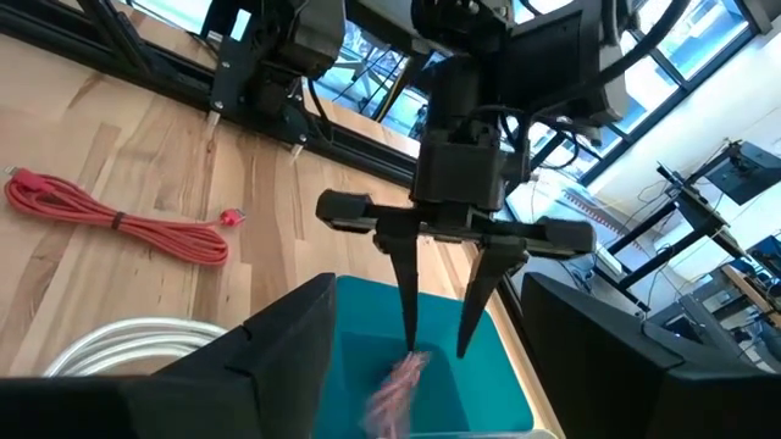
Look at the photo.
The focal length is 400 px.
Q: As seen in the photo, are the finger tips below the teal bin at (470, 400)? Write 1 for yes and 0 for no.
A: 0
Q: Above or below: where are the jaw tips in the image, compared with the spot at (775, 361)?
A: above
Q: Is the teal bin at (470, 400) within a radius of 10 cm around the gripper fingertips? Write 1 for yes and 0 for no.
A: 0
